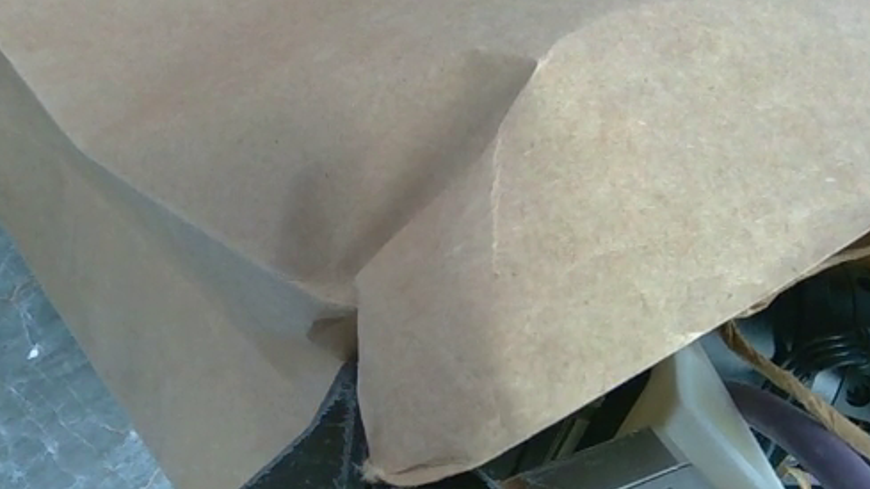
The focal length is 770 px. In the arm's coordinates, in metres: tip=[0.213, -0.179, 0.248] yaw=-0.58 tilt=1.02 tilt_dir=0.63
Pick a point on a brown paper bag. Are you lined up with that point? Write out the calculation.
Brown paper bag: at (445, 114)
Going straight down, the gripper lands at: (120, 340)
Offset right in the image ≈ -0.003 m
Offset up in the image ≈ 0.045 m
Image right, in the arm's axes = (cos(yaw), sin(yaw)) = (cos(-0.58), sin(-0.58)) = (0.836, -0.548)
Image up, in the arm's axes = (-sin(yaw), cos(yaw)) = (0.548, 0.836)
Move = offset right × image right + offset up × image up = -0.003 × (0.836, -0.548) + 0.045 × (0.548, 0.836) = (0.022, 0.039) m
Target = tip + move = (0.213, -0.179) + (0.022, 0.039) = (0.235, -0.140) m
Length of the move = √(0.022² + 0.039²) = 0.045 m
Lined up (within 0.02 m)? 0.045 ≥ 0.02, so no
